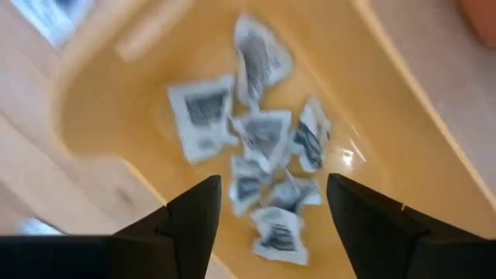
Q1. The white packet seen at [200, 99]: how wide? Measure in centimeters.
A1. 4.0 centimetres

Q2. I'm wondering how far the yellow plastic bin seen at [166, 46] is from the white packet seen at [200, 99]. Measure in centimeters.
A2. 4.1 centimetres

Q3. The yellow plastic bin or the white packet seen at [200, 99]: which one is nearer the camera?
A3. the yellow plastic bin

